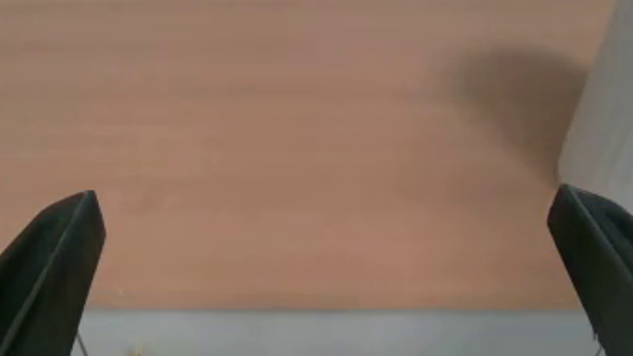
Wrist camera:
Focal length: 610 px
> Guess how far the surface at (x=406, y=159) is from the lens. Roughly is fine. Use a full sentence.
From where the picture was taken, the surface at (x=406, y=159) is about 52 cm away.
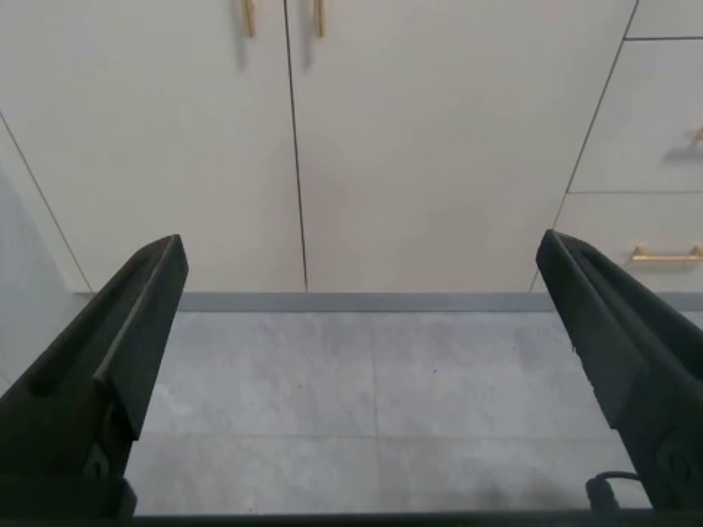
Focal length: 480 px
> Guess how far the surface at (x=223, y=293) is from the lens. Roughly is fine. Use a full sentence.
From where the picture was taken, the surface at (x=223, y=293) is about 97 cm away.
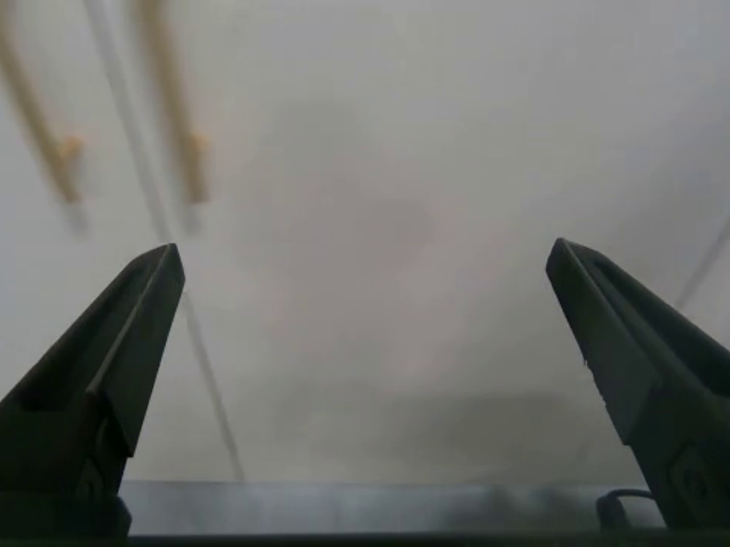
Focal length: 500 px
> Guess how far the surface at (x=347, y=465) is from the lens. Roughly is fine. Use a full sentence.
From where the picture was taken, the surface at (x=347, y=465) is about 62 cm away.
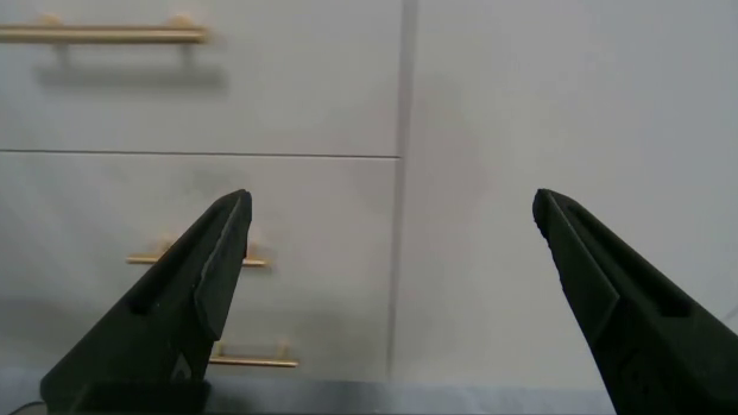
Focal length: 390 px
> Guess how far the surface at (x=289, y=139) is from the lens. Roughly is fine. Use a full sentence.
From where the picture was taken, the surface at (x=289, y=139) is about 30 cm away.
